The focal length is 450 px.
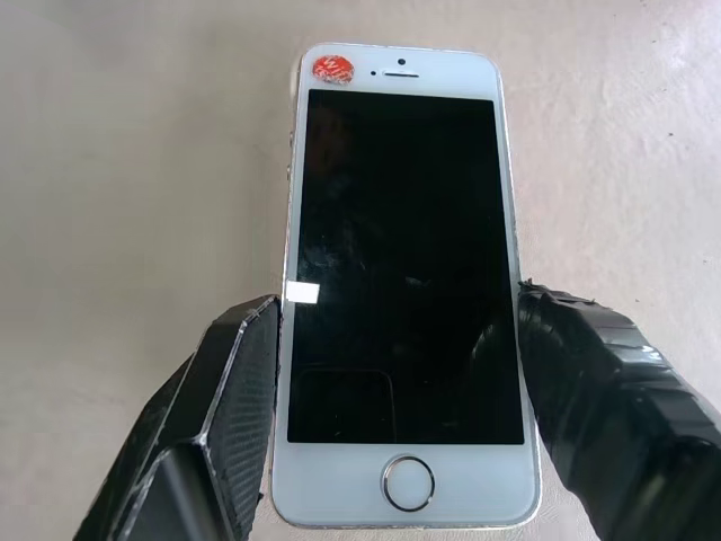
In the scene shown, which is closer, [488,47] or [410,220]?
[410,220]

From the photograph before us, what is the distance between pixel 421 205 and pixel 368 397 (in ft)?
0.158

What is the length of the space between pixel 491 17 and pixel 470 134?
7.0cm

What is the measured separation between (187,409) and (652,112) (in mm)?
178

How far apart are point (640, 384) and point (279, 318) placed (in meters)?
0.069

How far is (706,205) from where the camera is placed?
0.149 m

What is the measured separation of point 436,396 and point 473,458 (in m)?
0.014

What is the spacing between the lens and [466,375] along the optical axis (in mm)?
97

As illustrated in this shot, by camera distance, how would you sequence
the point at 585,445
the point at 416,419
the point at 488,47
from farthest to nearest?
the point at 488,47
the point at 416,419
the point at 585,445

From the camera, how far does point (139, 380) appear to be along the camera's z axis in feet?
0.349

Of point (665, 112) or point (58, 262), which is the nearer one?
point (58, 262)

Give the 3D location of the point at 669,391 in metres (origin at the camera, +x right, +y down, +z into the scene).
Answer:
(0.043, 0.017, 0.060)

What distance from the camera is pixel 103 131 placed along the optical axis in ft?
0.404

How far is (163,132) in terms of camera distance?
127mm

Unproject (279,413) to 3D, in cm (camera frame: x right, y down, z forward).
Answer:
(-1.6, 3.0, 9.4)

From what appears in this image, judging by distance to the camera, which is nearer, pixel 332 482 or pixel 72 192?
pixel 332 482

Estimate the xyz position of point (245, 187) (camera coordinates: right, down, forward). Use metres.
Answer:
(-0.031, -0.023, 0.127)

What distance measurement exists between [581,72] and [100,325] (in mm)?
174

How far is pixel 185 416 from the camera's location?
0.061 m

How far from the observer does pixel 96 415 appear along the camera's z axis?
0.338 feet

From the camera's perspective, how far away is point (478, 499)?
0.089 metres

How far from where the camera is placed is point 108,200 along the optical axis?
0.118m

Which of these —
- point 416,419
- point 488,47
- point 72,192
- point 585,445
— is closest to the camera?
point 585,445
